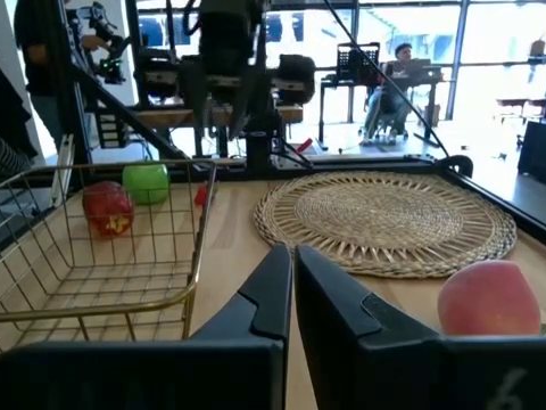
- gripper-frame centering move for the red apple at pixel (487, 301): Right by 6.3in; down by 4.3in
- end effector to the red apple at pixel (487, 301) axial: 5.5in
